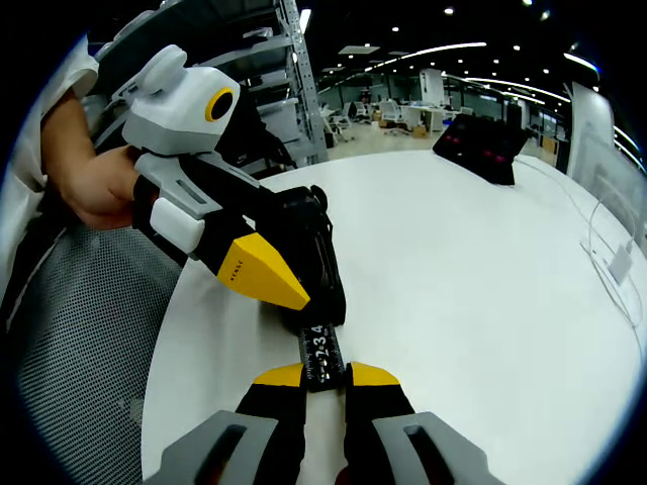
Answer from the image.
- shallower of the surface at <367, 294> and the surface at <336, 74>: The surface at <367, 294>
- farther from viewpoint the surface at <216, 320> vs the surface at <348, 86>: The surface at <348, 86>
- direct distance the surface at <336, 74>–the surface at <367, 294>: 5.855m
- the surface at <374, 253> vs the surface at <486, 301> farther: The surface at <374, 253>
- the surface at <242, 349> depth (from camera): 0.147m
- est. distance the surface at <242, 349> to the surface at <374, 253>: 0.149m
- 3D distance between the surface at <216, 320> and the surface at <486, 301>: 0.238m
